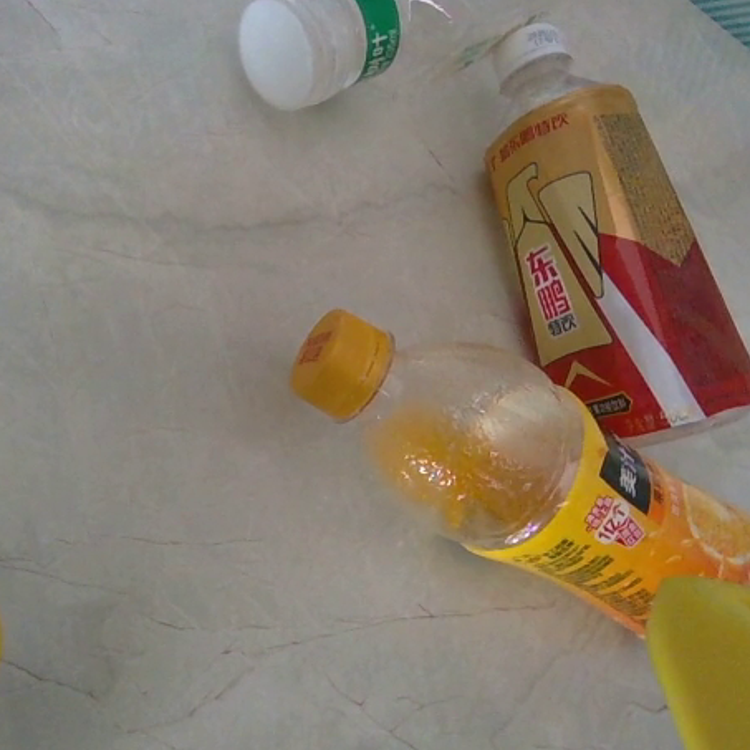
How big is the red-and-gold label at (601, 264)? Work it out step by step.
Real span ~ 13.3 cm
Edge pixels: (532, 112), (675, 425)
Apparent span = sqrt((675 - 532)**2 + (425 - 112)**2) = 344 px
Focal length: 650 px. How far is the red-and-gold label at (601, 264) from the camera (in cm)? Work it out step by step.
Depth = focal length * real span / apparent span = 650 * 13.3 / 344 = 25.1 cm
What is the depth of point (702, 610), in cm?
8.1
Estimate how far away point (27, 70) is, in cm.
21.0
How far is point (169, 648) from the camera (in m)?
0.184
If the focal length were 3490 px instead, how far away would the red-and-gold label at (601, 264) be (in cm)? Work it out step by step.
Depth = focal length * real span / apparent span = 3490 * 13.3 / 344 = 134.9 cm
